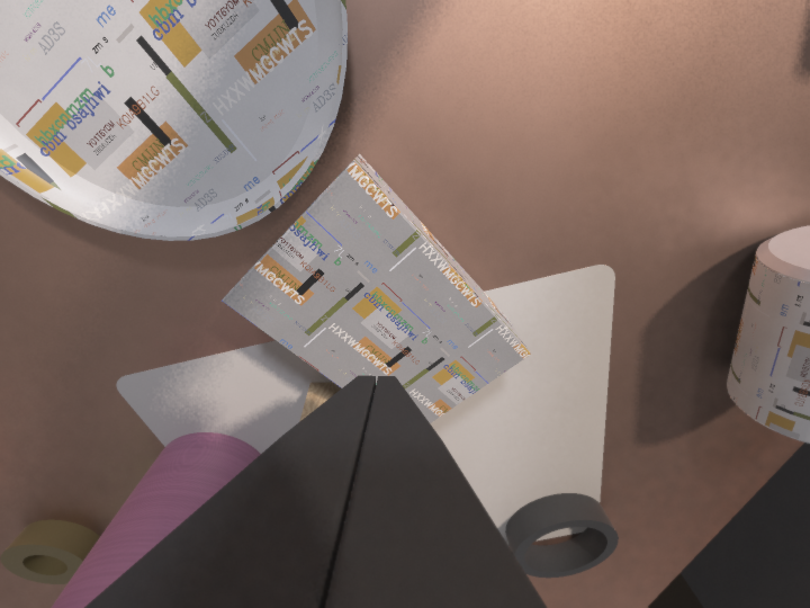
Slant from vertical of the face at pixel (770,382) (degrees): 12
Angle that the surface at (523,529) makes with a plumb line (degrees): 0
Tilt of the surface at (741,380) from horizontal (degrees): 76
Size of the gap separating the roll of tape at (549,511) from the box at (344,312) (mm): 181
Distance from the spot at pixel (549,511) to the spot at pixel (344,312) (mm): 273
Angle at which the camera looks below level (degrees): 62
